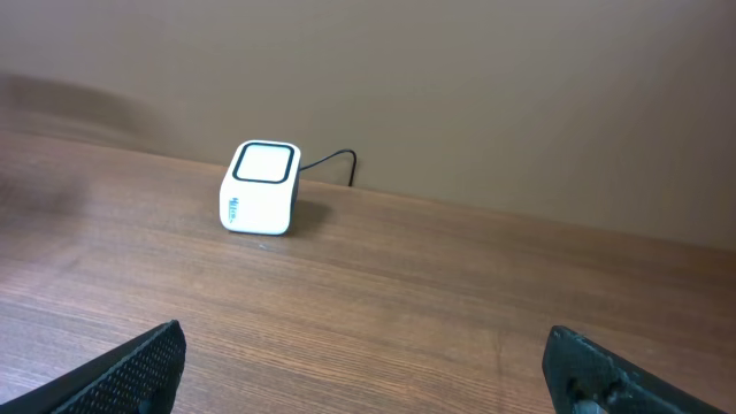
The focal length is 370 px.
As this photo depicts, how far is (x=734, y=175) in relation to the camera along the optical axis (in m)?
0.526

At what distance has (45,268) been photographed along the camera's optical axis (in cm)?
38.1

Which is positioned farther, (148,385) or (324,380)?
(324,380)

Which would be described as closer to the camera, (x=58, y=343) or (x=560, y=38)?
(x=58, y=343)

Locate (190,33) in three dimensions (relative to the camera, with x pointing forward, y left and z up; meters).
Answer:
(0.585, 0.275, 0.272)

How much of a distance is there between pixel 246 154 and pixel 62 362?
302 mm

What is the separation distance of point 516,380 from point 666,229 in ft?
1.460

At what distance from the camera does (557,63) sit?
50.7 cm

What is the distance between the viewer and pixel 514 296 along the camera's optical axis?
417 mm

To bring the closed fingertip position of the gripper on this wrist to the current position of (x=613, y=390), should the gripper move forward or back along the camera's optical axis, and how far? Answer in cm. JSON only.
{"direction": "back", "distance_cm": 2.6}

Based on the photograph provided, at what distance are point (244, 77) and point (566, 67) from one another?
47.9 cm

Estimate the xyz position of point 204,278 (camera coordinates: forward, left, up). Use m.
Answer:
(0.392, 0.169, -0.077)

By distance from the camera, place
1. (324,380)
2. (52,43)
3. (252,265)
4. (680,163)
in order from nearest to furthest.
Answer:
1. (324,380)
2. (252,265)
3. (680,163)
4. (52,43)

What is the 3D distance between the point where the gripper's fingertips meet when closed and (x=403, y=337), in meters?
0.267

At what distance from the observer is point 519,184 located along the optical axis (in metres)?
0.590

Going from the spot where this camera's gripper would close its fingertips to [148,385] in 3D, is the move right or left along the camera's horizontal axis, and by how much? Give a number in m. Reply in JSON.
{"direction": "left", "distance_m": 0.047}

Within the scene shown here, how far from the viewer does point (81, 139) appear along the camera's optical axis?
0.710 meters

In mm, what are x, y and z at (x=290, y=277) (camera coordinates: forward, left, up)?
(408, 81, -79)

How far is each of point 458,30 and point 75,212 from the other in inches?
22.35

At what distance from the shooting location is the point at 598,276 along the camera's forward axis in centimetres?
46.8

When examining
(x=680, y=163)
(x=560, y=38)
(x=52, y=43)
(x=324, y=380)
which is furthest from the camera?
(x=52, y=43)

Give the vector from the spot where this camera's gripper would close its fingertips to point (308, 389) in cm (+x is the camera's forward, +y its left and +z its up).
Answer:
(19.1, 4.3, -10.7)

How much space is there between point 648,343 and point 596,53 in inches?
14.30

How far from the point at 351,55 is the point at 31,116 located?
641 mm

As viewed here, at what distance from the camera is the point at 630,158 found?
541 millimetres

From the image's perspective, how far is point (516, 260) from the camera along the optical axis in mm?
483

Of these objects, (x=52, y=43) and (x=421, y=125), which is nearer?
(x=421, y=125)
